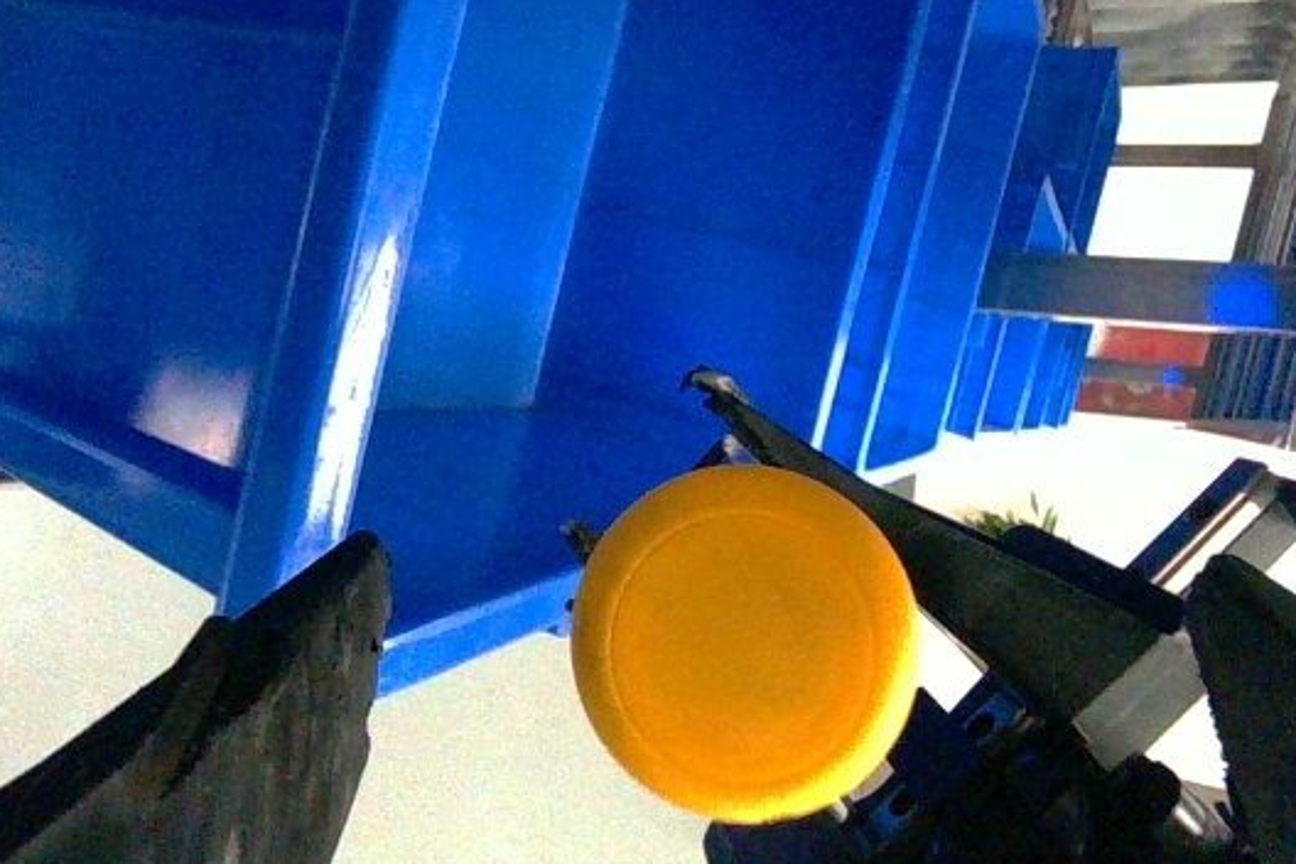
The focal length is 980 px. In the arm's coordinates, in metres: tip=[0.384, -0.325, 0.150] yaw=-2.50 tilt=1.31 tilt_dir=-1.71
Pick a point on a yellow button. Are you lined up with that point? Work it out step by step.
Yellow button: pixel (744, 614)
Spot straight below the gripper: (629, 563)
Error right in the picture ≈ 0.007 m
Error up in the picture ≈ -0.005 m
Picture right, in the arm's axes = (cos(yaw), sin(yaw)) = (cos(-2.50), sin(-2.50)) = (-0.801, -0.598)
Picture up, in the arm's axes = (-sin(yaw), cos(yaw)) = (0.598, -0.801)
Move = error right × picture right + error up × picture up = 0.007 × (-0.801, -0.598) + (-0.005) × (0.598, -0.801) = (-0.009, 0.000) m
Goal = tip + move = (0.384, -0.325) + (-0.009, 0.000) = (0.375, -0.325) m
Distance to move = √((-0.009)² + 0.000²) = 0.009 m
Lined up (within 0.02 m)? 0.009 < 0.02, so yes
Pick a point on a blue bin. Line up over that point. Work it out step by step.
Blue bin: pixel (401, 146)
Spot straight below the gripper: (629, 563)
Error right in the picture ≈ 0.047 m, after correcting for the viewing angle (in raw pixels, the point is left of the landing spot)
Error up in the picture ≈ 0.082 m
Picture right, in the arm's axes = (cos(yaw), sin(yaw)) = (cos(-2.50), sin(-2.50)) = (-0.801, -0.598)
Picture up, in the arm's axes = (-sin(yaw), cos(yaw)) = (0.598, -0.801)
Move = error right × picture right + error up × picture up = 0.047 × (-0.801, -0.598) + 0.082 × (0.598, -0.801) = (0.011, -0.094) m
Goal = tip + move = (0.384, -0.325) + (0.011, -0.094) = (0.395, -0.419) m
Distance to move = √(0.011² + (-0.094)²) = 0.095 m
Lined up already (within 0.02 m)? 0.095 ≥ 0.02, so no
